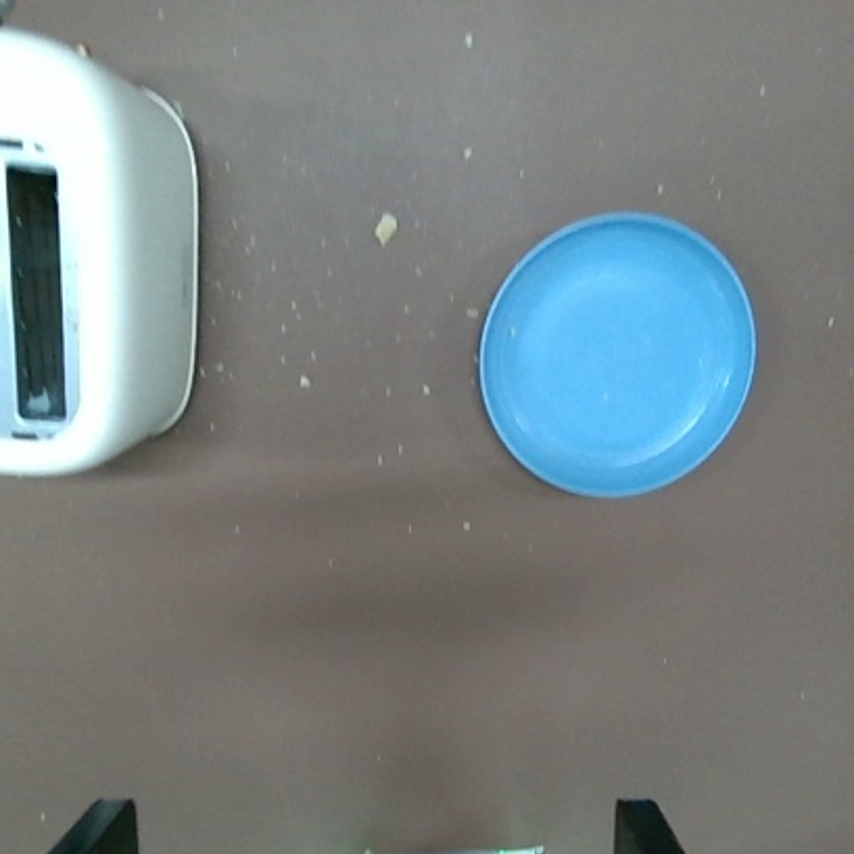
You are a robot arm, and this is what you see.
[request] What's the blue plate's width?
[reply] About 19.8 cm
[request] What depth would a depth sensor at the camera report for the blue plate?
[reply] About 58.9 cm
